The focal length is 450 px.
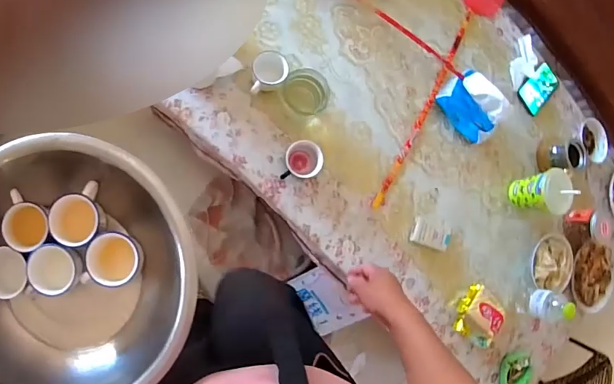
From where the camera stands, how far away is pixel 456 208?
0.987 m

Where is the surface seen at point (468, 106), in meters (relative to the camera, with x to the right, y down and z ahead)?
(0.360, -0.192, 0.934)

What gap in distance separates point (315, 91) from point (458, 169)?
0.387 metres

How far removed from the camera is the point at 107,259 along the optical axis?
56.4 cm

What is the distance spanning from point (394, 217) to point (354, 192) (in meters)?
0.105

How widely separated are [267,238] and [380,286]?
2.584ft

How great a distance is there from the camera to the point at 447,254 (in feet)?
3.181

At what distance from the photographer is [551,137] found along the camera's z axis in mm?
1057

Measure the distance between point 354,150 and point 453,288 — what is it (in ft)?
1.267

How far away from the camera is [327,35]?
940 mm

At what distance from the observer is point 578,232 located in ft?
3.444

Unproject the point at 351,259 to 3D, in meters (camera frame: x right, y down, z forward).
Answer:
(0.093, 0.137, 0.917)

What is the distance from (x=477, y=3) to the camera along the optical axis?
1046 mm

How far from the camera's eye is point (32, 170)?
0.578m

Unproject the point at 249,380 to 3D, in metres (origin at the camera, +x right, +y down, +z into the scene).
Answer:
(-0.057, 0.203, 0.453)

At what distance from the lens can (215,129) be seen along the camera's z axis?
876mm
